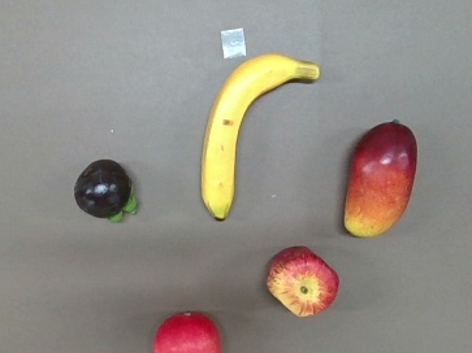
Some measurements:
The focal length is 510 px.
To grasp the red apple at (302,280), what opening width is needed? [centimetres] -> Around 7.3 centimetres, I'd say.
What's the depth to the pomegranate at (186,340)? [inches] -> 20.6 inches, roughly.
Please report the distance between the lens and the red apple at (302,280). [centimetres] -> That's 50.6 centimetres.
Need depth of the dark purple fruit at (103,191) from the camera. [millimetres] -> That's 516 millimetres.
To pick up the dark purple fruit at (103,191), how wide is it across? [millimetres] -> Something like 59 millimetres.
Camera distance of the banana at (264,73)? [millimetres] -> Approximately 501 millimetres.
